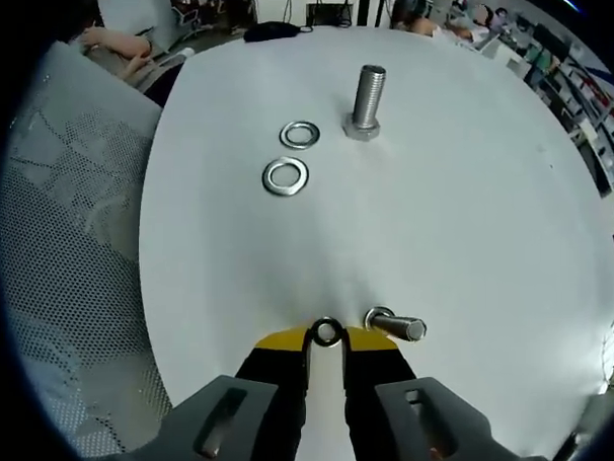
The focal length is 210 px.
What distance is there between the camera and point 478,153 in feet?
0.574

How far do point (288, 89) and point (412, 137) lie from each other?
5.87 inches

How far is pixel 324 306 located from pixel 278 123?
0.551ft

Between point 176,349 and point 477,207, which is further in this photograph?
point 477,207

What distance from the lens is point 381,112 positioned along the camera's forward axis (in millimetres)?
192

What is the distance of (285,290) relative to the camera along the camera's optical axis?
135 millimetres

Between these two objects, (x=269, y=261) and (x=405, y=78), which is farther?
(x=405, y=78)

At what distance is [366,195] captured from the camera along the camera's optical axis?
157 millimetres

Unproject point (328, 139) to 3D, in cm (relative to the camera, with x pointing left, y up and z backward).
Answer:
(-1.9, 8.1, -17.8)

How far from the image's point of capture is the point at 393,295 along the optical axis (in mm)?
130

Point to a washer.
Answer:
[327, 332]

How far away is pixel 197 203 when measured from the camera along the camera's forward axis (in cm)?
16.1

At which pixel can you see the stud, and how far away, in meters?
(367, 100), 0.143 meters

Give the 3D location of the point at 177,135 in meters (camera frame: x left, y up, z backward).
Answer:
(0.148, 0.109, -0.196)

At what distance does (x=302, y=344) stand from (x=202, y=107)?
0.270 m

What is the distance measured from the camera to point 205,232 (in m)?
0.151

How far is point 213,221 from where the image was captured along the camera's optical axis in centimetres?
15.4

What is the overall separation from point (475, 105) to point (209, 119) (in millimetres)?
377

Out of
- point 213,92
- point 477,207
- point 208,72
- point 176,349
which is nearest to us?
point 176,349
